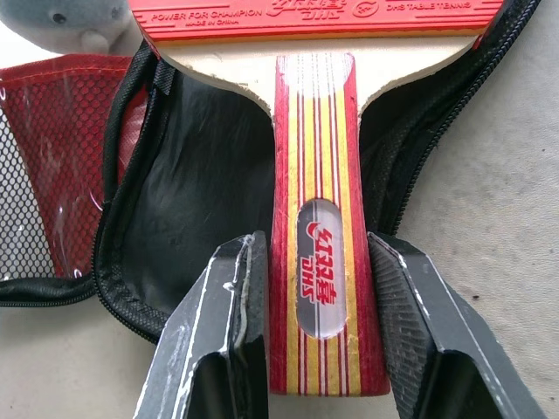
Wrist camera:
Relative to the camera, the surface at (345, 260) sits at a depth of 3.4 in.
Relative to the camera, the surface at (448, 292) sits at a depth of 2.6 in.
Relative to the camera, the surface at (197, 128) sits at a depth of 5.8 in.
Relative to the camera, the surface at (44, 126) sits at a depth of 6.6 in.
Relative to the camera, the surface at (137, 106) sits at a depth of 6.4 in.
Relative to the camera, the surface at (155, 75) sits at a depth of 6.3 in.
